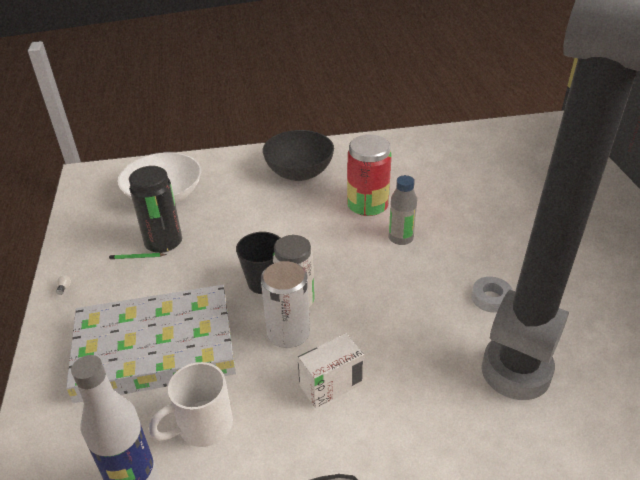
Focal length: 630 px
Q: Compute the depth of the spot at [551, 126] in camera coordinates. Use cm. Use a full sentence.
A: In camera coordinates, the spot at [551, 126] has a depth of 141.7 cm.
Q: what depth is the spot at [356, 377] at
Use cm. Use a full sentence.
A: The distance between the lens and the spot at [356, 377] is 87.1 cm.
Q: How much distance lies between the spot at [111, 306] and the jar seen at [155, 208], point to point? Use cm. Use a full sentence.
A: The segment joining the spot at [111, 306] and the jar seen at [155, 208] has a length of 18.0 cm.
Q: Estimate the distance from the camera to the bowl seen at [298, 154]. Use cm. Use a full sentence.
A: The camera sees the bowl seen at [298, 154] at a depth of 132.9 cm.
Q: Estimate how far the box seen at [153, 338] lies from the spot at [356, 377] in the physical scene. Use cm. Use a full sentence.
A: Going straight from the spot at [356, 377] to the box seen at [153, 338] covers 30.0 cm.
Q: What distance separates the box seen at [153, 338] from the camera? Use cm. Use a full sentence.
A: The distance between the camera and the box seen at [153, 338] comes out to 91.6 cm.
